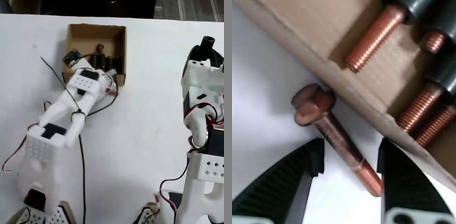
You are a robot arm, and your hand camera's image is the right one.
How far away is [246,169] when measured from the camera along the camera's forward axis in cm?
11.4

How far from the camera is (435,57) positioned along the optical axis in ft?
0.449

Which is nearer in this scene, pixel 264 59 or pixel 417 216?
pixel 417 216

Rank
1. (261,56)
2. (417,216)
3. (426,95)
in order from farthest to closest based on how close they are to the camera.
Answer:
(426,95)
(261,56)
(417,216)

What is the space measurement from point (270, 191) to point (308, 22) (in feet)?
0.248

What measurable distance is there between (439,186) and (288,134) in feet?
0.361

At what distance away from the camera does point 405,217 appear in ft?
0.253

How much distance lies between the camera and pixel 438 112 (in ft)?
0.445

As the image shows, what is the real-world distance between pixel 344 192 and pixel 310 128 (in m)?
0.044

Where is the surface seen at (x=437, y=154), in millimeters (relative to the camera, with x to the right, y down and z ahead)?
(53, 24, 136)

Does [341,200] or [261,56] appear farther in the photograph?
[341,200]

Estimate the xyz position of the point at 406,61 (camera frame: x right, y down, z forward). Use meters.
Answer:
(0.034, -0.028, 0.131)

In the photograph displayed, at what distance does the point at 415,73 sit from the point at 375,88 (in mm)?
25

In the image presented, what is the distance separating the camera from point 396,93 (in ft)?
0.437

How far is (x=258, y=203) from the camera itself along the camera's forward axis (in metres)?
0.085

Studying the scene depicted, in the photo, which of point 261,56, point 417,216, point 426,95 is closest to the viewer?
point 417,216

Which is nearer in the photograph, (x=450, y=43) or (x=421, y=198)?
(x=421, y=198)

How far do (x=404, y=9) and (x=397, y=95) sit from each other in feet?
0.147

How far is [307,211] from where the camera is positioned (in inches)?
5.19

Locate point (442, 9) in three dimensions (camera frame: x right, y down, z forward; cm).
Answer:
(4.8, -5.0, 11.7)

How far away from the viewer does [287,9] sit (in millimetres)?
104

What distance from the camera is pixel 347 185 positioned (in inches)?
5.37

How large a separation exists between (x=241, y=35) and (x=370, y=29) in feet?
0.194
